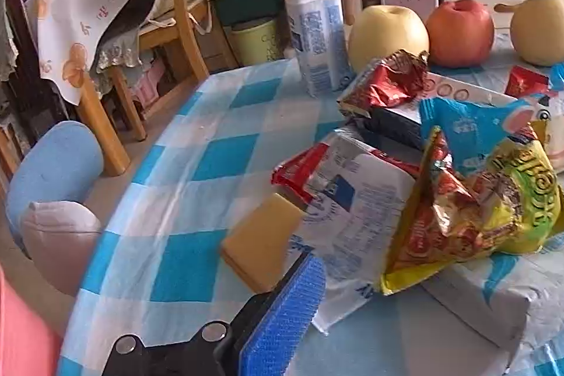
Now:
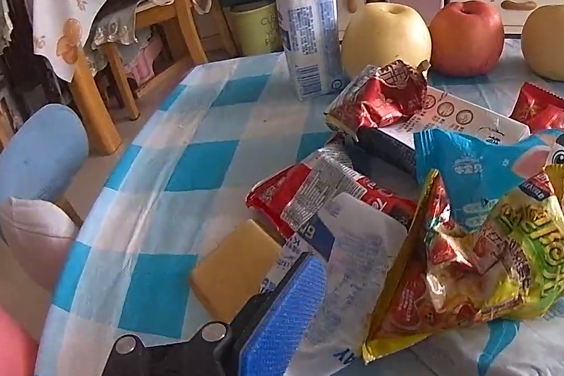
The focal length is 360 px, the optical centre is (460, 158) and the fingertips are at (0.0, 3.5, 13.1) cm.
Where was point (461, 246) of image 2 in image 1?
[462, 183]
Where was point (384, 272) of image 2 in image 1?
[398, 215]
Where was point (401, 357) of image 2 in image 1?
[415, 294]
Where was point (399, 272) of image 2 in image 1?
[411, 211]
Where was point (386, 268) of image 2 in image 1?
[399, 212]
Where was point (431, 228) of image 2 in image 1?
[436, 168]
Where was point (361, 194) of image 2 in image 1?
[375, 162]
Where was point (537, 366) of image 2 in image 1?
[535, 287]
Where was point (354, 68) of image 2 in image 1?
[360, 64]
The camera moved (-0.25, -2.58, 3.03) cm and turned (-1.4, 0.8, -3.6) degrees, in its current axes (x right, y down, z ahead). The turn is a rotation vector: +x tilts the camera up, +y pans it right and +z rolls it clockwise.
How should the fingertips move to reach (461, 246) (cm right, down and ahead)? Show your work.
Match in image 1: (462, 183)
Lens distortion: small
With the camera's turn undone = (462, 183) rotated by (1.4, -0.8, 3.6) degrees = (456, 174)
Disparity in y = 174 - 246 = -72 px
Pixels from centre = 174 - 158 = 16 px
Depth = (focal length * move down - pixels from centre * move ahead) / disparity = (360 * (-2.58) - 16 * 3.03) / (-72) = (-928.8 - 48.48) / (-72) = -977.28 / (-72) = 13.6 cm
Right of the camera = (x - centre x) * depth / focal length = (461 - 460) * 13.6 / 360 = 0.0 cm
Down from the camera = (y - centre y) * depth / focal length = (246 - 158) * 13.6 / 360 = 3.3 cm
Offset = (right, down, depth) - fingertips = (0.0, 3.3, 13.6) - (0.0, 3.5, 13.1) = (0.0, -0.2, 0.5) cm
Would closing now pinch that exact spot? maybe
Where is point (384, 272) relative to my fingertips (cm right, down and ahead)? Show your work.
Match in image 1: (398, 215)
Lens distortion: small
With the camera's turn undone = (398, 215) rotated by (1.4, -0.8, 3.6) degrees = (390, 202)
Disparity in y = 202 - 272 = -70 px
Pixels from centre = 202 - 158 = 44 px
Depth = (focal length * move down - pixels from centre * move ahead) / disparity = (360 * (-2.58) - 44 * 3.03) / (-70) = (-928.8 - 133.32) / (-70) = -1062.12 / (-70) = 15.2 cm
Right of the camera: about -3.3 cm
Down from the camera: about 5.0 cm
Offset = (right, down, depth) - fingertips = (-3.3, 5.0, 15.2) - (0.0, 3.5, 13.1) = (-3.3, 1.5, 2.1) cm
Would closing now pinch that exact spot? no
